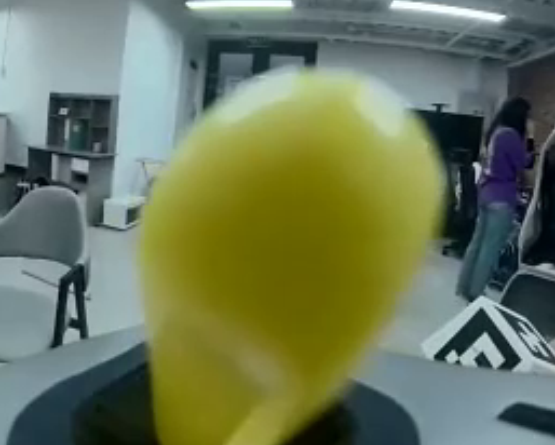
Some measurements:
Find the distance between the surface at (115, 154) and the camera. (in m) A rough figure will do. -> roughly 2.91 meters
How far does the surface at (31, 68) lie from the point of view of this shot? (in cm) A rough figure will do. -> roughly 274 centimeters
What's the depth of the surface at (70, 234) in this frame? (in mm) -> roughly 980 millimeters
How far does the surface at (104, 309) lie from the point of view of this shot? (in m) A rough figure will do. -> roughly 1.73 meters
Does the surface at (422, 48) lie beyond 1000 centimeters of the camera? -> no
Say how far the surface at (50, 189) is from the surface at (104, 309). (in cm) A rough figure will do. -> roughly 99 centimeters
